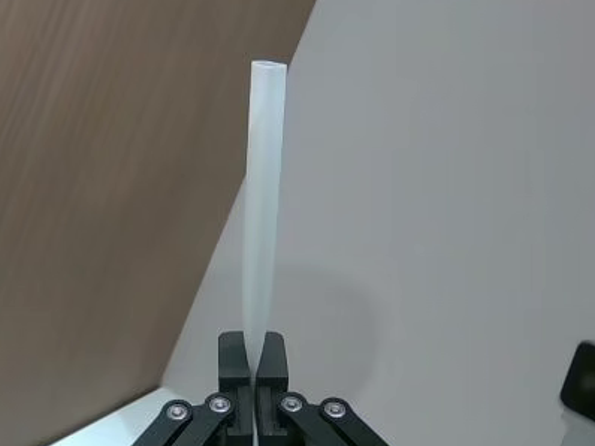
Question: between the straw at (259, 205) and the spot at pixel (365, 72) which is further from camera
Answer: spot at pixel (365, 72)

Question: Length of the straight line joining the straw at (259, 205) and the spot at pixel (556, 204) (millimetres)?
Answer: 632

Question: So how far away from us is the spot at pixel (111, 315) in this picture (millimetres)?
Answer: 613

Question: How far away from the viewer does the spot at pixel (259, 105) sit (millimetres)?
Answer: 143

Question: distance camera the spot at pixel (464, 2)
In millimetres, please.
Answer: 728

